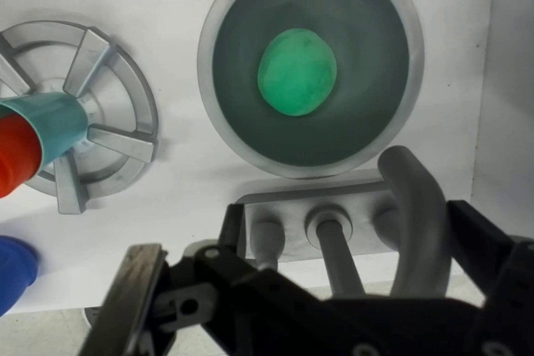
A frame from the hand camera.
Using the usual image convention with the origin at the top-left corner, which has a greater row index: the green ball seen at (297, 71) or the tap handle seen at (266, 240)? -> The tap handle
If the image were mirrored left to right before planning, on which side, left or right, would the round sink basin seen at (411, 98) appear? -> Left
